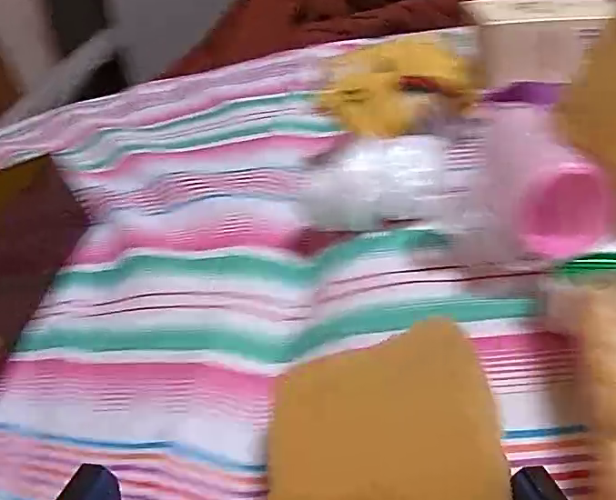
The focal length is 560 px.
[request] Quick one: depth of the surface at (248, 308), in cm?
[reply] Roughly 22.6 centimetres
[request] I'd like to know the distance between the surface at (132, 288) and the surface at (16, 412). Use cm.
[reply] Roughly 7.8 centimetres
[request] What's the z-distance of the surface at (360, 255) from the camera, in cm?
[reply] Roughly 22.7 centimetres
